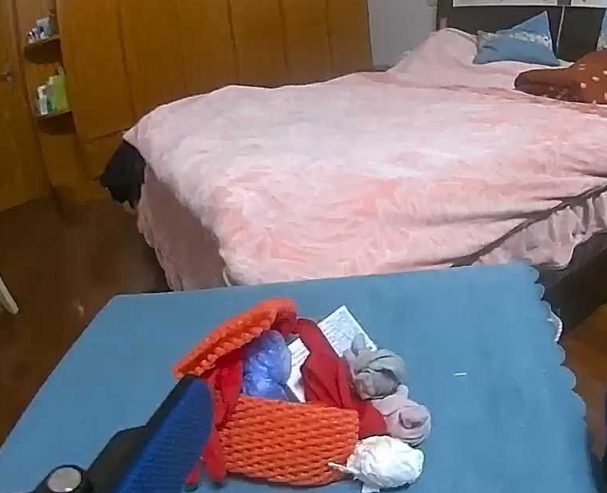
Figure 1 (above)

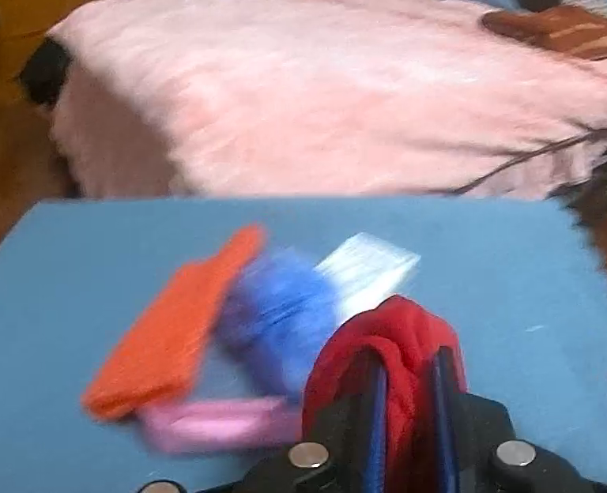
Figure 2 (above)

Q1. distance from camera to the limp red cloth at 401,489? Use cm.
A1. 9.7 centimetres

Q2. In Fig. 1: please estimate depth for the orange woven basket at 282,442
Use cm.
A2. 35.2 centimetres

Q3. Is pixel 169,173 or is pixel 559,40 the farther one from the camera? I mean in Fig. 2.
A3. pixel 559,40

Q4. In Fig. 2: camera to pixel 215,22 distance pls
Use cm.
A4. 127.4 centimetres

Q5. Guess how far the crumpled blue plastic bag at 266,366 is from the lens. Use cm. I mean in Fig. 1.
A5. 40.2 centimetres

